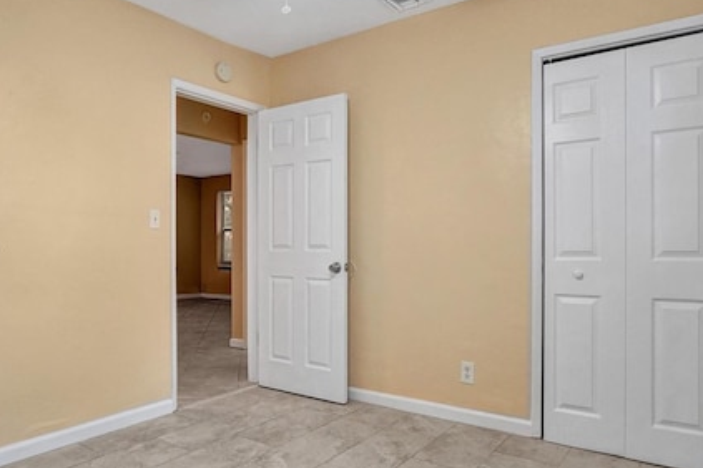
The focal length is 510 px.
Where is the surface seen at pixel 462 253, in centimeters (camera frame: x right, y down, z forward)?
(67, 12, 316)

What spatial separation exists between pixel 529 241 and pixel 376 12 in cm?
173

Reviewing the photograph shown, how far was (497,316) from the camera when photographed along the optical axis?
3.03 metres

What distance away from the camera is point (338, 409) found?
11.0 ft

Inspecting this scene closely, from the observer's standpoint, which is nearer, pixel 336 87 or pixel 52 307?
pixel 52 307

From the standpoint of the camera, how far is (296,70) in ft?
12.9

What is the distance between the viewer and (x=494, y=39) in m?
3.10

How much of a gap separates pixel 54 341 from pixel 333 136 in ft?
7.06

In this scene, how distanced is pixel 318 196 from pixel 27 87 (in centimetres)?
186

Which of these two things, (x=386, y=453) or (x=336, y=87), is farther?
(x=336, y=87)

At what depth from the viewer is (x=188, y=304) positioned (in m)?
9.48

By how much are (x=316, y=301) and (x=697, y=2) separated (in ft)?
8.78

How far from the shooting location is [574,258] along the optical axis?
9.29 feet

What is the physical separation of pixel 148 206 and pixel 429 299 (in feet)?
6.17

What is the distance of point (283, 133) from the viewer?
12.5 ft

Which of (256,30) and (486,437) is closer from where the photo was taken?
(486,437)

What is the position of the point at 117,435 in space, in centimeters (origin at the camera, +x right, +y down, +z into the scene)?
(-135, 116, 280)

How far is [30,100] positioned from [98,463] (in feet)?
6.24

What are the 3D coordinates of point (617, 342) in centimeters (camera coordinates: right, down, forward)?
(136, 56, 270)

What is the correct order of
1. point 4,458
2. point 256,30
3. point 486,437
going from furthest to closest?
point 256,30, point 486,437, point 4,458

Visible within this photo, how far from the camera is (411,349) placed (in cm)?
334

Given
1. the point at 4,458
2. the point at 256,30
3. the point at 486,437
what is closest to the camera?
the point at 4,458

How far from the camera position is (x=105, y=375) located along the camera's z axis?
9.37 feet
